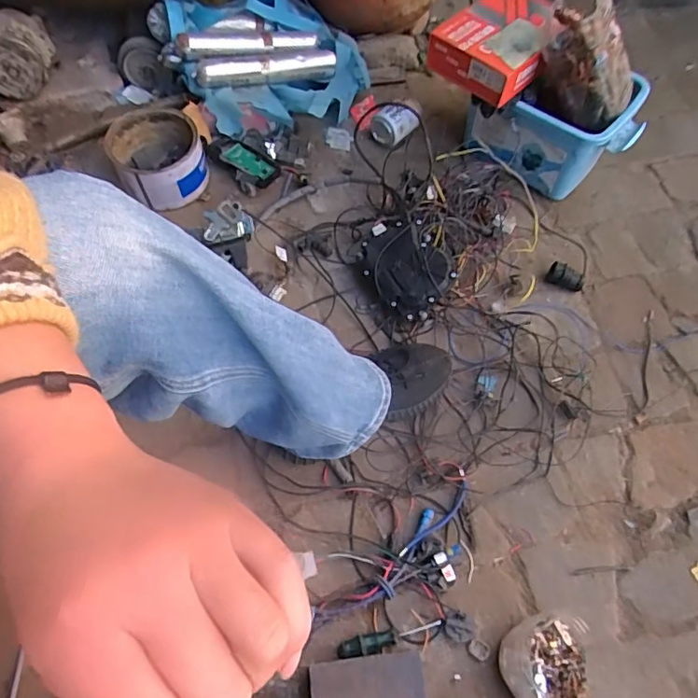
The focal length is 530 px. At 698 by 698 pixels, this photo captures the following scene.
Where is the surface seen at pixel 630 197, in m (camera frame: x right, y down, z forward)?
(0.517, -0.278, 0.980)

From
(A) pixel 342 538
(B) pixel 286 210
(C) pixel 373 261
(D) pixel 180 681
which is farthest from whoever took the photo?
(B) pixel 286 210

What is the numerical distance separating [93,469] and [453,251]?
2.355 feet

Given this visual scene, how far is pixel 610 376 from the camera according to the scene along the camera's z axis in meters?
0.778

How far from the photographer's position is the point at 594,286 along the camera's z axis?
866mm

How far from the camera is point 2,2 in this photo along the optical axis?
980 mm

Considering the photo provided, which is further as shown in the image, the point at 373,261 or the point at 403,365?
the point at 373,261

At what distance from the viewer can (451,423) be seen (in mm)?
742

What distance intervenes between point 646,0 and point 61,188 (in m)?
1.624

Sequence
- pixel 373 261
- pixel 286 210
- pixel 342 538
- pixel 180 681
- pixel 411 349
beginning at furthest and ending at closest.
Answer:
pixel 286 210 > pixel 373 261 > pixel 411 349 > pixel 342 538 > pixel 180 681

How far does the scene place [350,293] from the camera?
854 mm

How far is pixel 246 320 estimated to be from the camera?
414 millimetres

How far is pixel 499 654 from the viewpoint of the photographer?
23.40 inches

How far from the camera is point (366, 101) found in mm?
1081

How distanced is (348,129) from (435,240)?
1.227ft

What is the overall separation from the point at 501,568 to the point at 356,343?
36.0cm

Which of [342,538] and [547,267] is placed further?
[547,267]

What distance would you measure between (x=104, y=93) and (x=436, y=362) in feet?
2.809

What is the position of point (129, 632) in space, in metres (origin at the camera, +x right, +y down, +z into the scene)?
(-0.066, 0.085, 0.160)

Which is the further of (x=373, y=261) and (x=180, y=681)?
(x=373, y=261)

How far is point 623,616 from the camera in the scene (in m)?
0.630

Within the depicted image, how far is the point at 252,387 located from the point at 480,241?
505 mm

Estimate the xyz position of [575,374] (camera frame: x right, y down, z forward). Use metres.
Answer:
(0.318, 0.036, 0.750)
